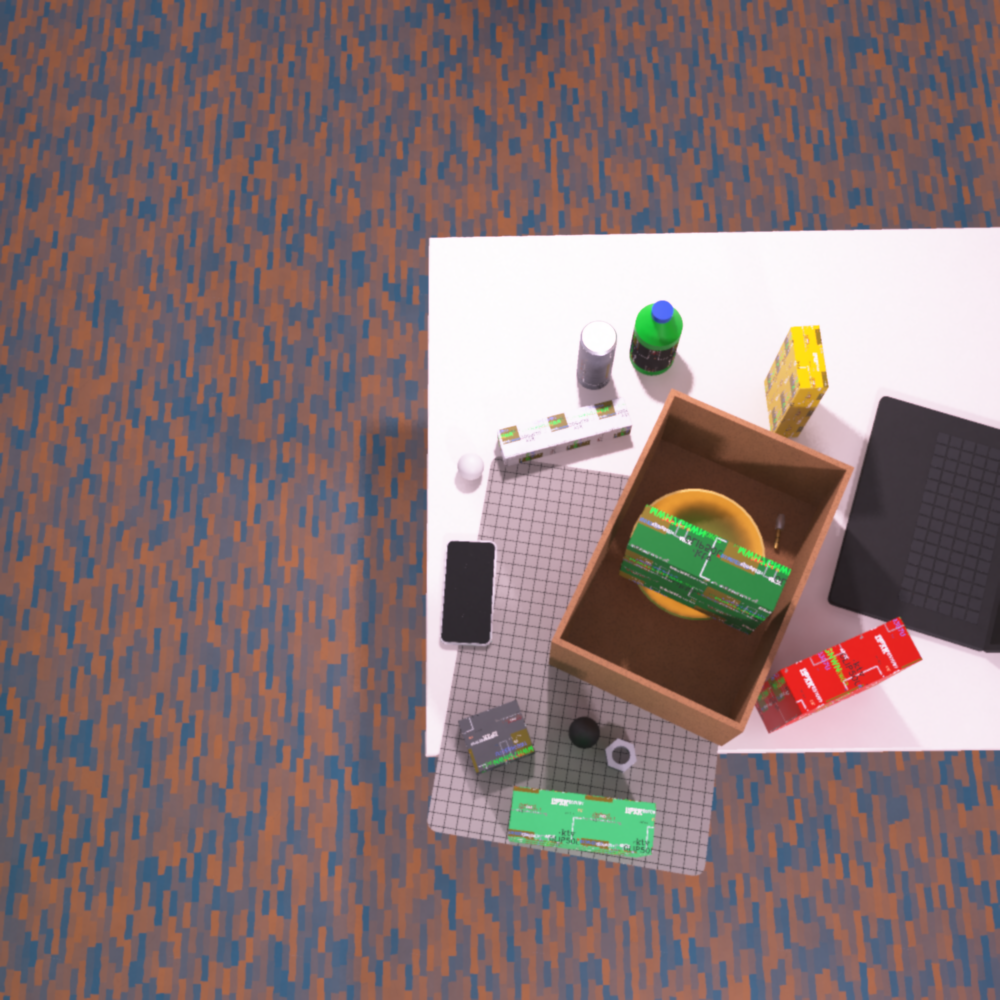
depth reading for the nut @ (629, 750) (m) = 1.63
the box @ (496, 737) depth value (m) = 1.63
depth at the ball @ (584, 732) (m) = 1.62
which nearer the surface at (636, 929) or the surface at (878, 461) = surface at (878, 461)
camera range to the surface at (707, 675) (m) = 1.67
the surface at (909, 903) z distance from camera (m) = 2.25
the ball @ (584, 732) / the box @ (496, 737) distance (m) = 0.12
